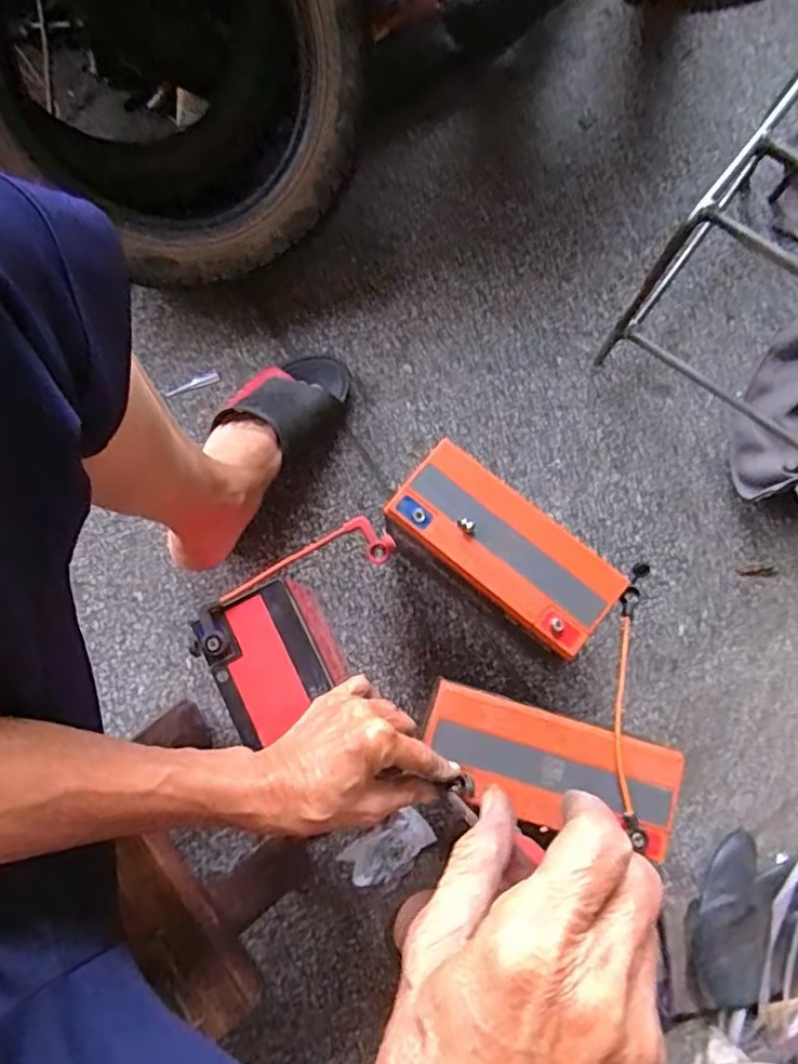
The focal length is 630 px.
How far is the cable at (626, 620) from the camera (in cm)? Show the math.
Endpoints: (639, 561), (637, 851)
True size ≈ 21.0 cm
Size in pixels = sqrt((639 - 637)^2 + (851 - 561)^2) = 290 px
Distance from the camera = focal length * true size / size in pixels = 630 * 21.0 / 290 = 45.6 cm
